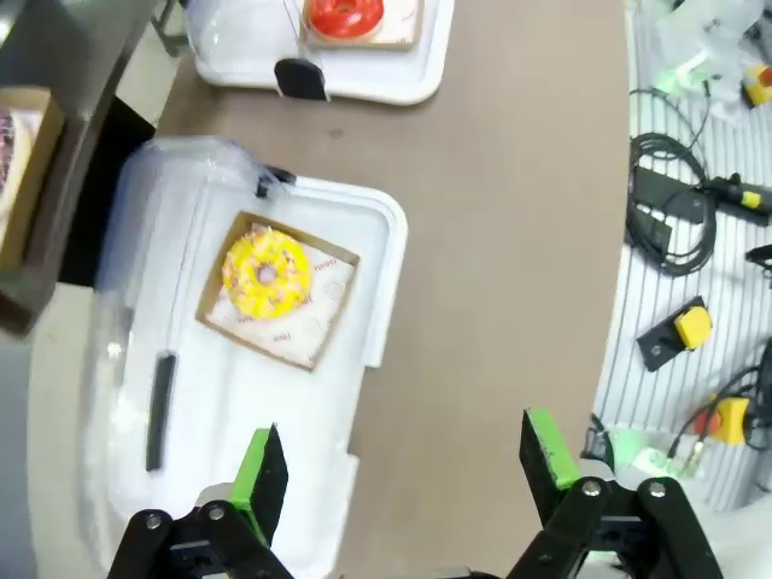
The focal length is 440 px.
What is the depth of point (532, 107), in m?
0.470
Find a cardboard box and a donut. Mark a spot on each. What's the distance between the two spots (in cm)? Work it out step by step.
Cardboard box: at (245, 220), depth ≈ 44.5 cm
Donut: at (267, 270), depth ≈ 43.8 cm
Difference across the image ≈ 6.1 cm
Depth difference = 44.5 - 43.8 = 0.7 cm
Total distance = √(difference across the image² + depth difference²) = √(6.1² + 0.7²) = 6.1 cm
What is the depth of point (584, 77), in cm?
47.1
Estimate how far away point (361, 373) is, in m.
0.442
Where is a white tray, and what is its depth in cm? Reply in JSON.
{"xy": [183, 189], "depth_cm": 28.1}
